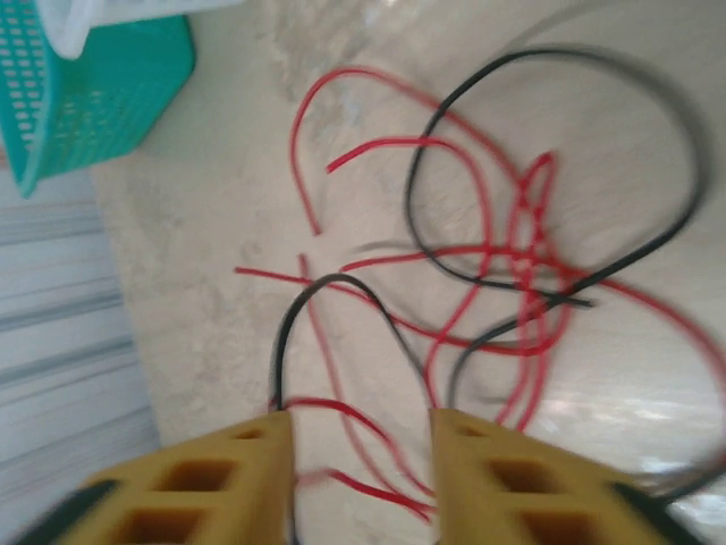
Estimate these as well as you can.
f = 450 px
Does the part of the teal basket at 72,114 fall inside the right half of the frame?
No
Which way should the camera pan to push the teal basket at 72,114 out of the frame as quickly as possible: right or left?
Right
